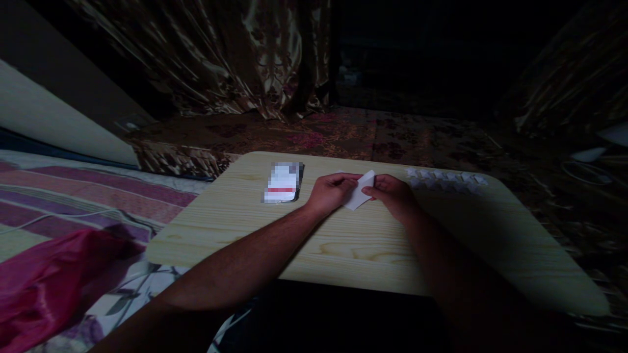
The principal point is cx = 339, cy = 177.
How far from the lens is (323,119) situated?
3.637ft

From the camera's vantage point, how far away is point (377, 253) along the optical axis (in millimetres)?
284

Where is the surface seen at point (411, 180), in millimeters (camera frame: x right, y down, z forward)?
(199, 12, 431)

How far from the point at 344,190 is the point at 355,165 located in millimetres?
210

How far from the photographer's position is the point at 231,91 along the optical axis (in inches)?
37.65

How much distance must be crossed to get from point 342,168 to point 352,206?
0.167m

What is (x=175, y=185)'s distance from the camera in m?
0.746

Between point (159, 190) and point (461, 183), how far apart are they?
4.018 ft

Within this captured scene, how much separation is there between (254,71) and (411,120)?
113.1 centimetres

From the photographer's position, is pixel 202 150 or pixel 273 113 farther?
pixel 273 113

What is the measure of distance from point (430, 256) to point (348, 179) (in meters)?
0.228

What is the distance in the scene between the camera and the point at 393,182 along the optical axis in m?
0.316

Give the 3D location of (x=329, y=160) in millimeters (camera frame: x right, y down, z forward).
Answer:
(-31, -71, 475)

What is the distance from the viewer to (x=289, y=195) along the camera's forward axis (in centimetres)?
36.1

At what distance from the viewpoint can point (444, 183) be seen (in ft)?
1.434

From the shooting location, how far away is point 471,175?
0.471 meters

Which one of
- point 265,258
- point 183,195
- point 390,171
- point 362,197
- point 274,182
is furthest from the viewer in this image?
point 183,195

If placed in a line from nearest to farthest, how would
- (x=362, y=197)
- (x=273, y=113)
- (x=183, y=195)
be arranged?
(x=362, y=197)
(x=183, y=195)
(x=273, y=113)

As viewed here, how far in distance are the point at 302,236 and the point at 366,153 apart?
2.211 ft

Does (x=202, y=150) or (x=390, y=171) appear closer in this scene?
(x=390, y=171)

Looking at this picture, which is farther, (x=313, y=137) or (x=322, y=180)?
(x=313, y=137)

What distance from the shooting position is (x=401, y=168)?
47.0 centimetres

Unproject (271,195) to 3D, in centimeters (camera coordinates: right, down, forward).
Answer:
(-15.9, 5.6, 35.8)
